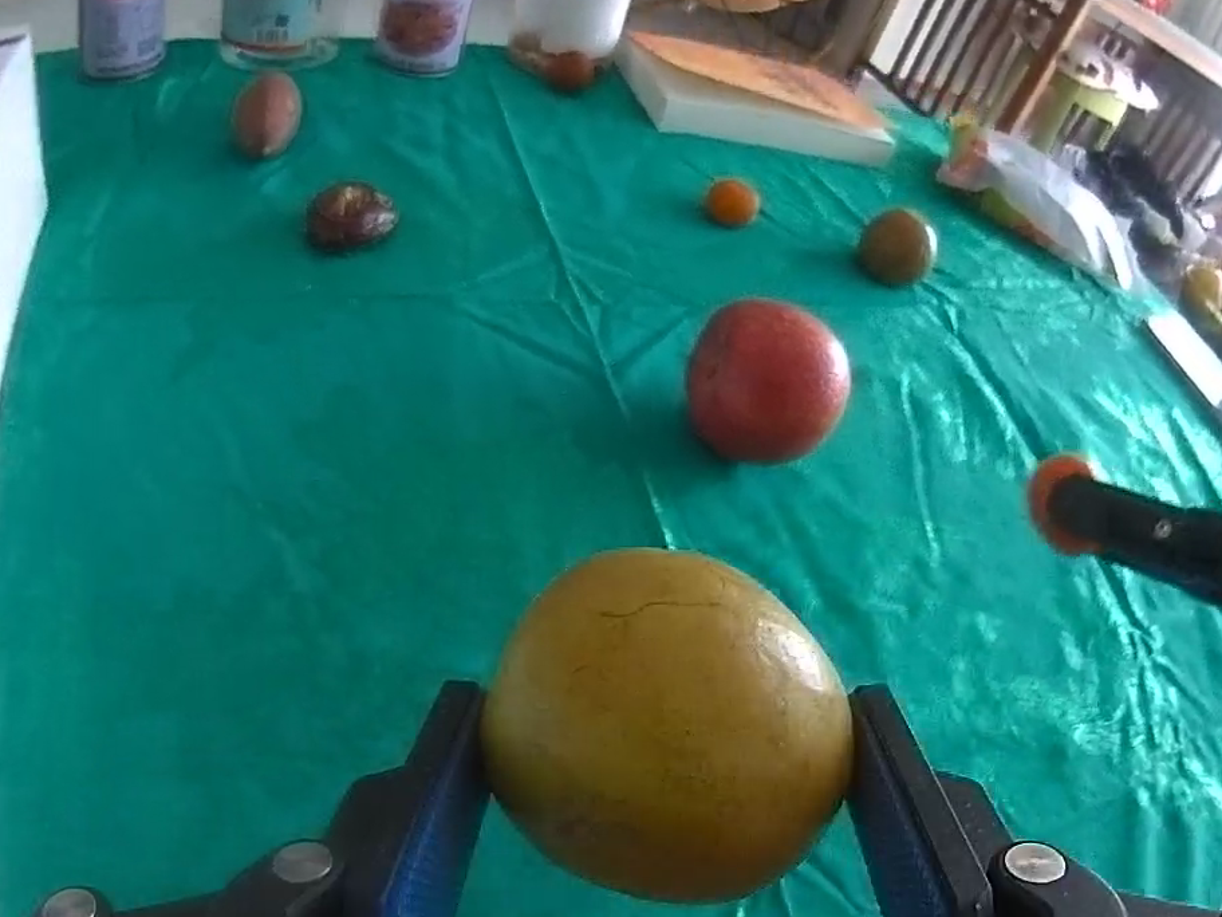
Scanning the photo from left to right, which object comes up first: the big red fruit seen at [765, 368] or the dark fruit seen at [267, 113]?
the dark fruit
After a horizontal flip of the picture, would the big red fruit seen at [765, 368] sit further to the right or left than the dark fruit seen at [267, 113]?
left
